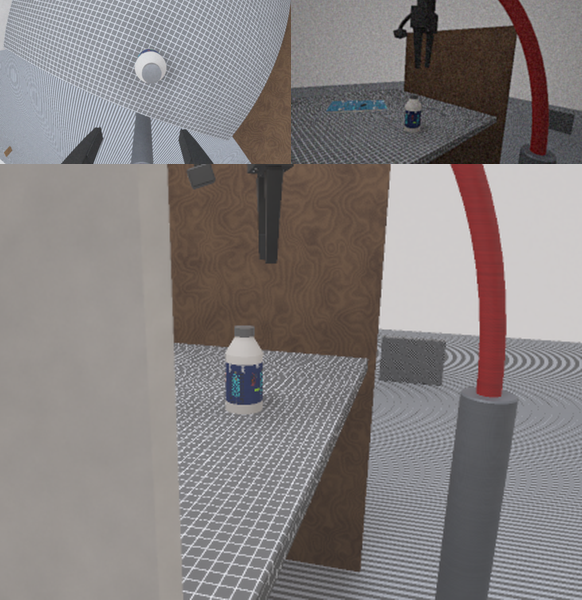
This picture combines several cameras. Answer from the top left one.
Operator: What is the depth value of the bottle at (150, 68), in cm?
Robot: The camera is 19.7 cm from the bottle at (150, 68).
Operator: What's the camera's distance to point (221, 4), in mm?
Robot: That's 269 mm.
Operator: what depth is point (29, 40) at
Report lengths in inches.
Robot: 11.5 in, roughly.
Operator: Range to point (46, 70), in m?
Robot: It's roughly 0.326 m from the lens.
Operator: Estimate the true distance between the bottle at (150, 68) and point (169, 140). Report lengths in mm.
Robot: It comes to 1180 mm.
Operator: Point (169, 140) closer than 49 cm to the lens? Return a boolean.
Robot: False
